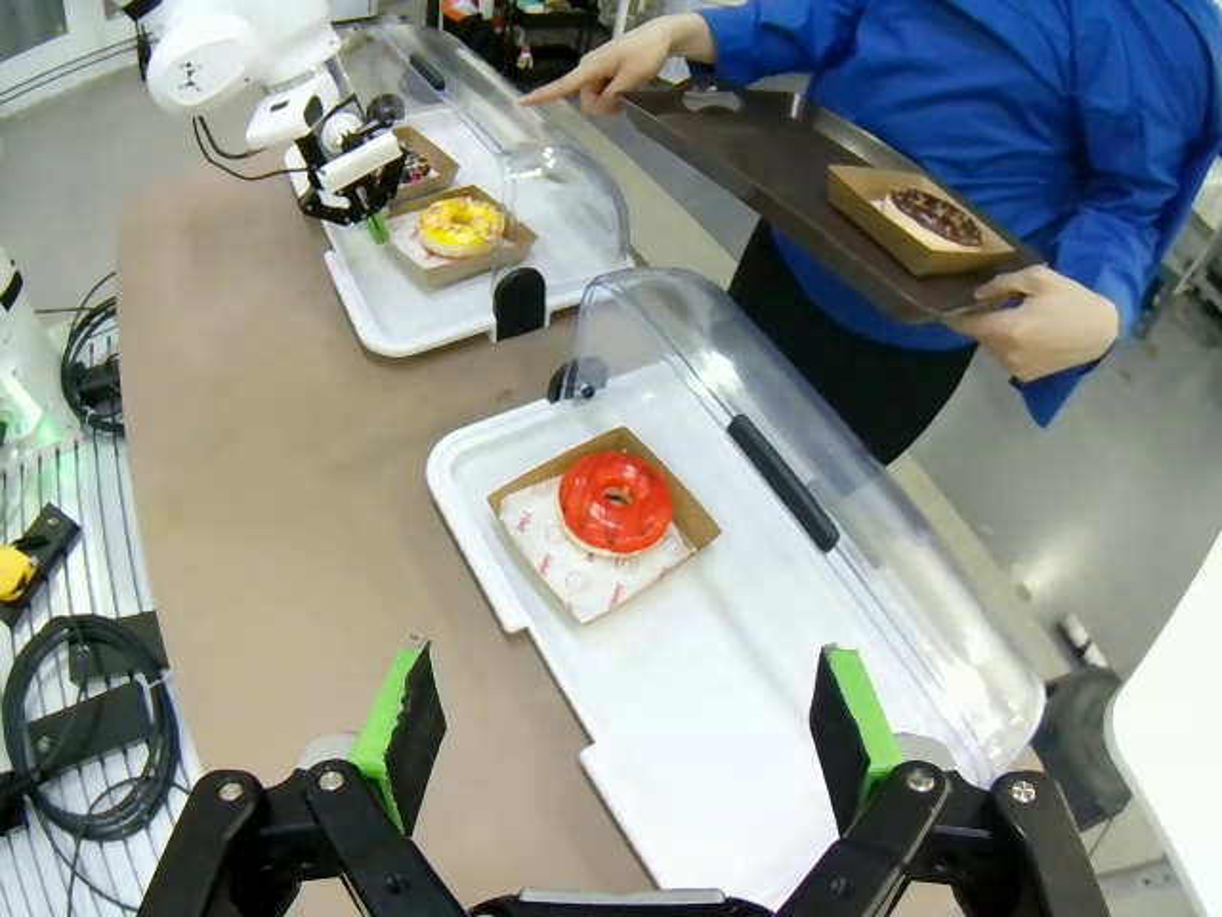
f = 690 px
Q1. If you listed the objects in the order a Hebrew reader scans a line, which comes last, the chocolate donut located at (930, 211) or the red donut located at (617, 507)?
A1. the red donut

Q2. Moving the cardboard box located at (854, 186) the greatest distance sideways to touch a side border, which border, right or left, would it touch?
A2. left

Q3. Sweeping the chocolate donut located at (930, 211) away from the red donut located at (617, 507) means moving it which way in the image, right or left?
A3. right

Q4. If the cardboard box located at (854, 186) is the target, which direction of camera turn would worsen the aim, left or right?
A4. left

